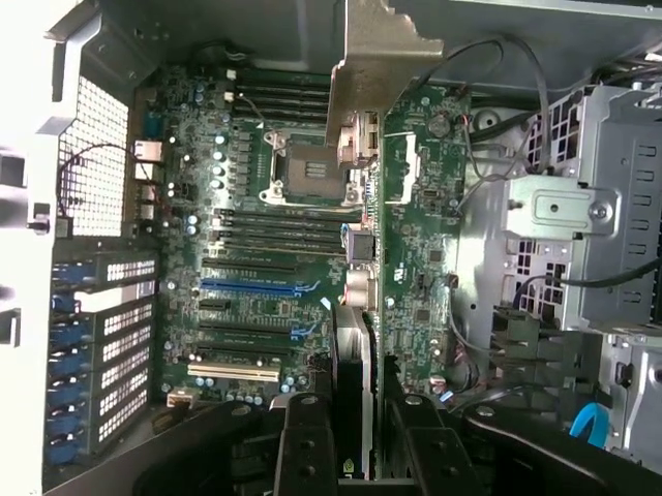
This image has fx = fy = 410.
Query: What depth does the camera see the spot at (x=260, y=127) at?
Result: around 38.7 cm
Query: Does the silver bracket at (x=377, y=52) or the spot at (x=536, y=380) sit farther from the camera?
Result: the spot at (x=536, y=380)
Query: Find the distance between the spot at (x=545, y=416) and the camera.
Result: around 31.7 cm
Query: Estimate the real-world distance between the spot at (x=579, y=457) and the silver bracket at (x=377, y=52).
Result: around 10.0 cm
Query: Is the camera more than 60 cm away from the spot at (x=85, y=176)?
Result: no
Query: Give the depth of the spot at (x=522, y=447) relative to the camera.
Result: around 8.9 cm
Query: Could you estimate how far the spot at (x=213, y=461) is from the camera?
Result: around 9.0 cm
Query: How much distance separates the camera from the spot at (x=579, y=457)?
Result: around 8.2 cm
